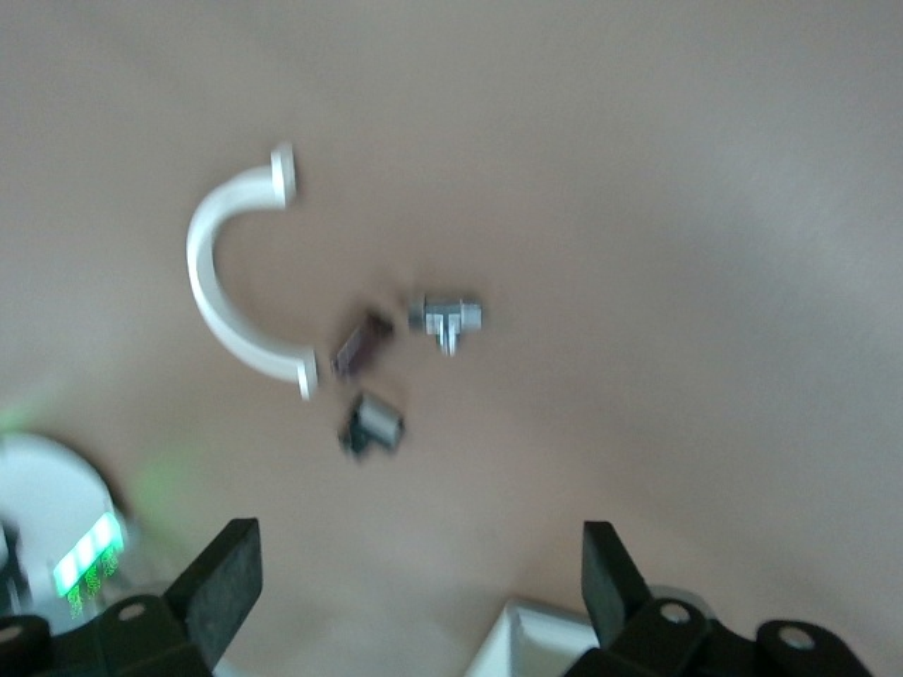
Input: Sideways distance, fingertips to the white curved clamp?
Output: left 13.2 centimetres
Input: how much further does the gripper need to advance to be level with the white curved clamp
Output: 24.7 centimetres
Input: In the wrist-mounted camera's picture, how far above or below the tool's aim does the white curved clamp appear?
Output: up 15.6 centimetres
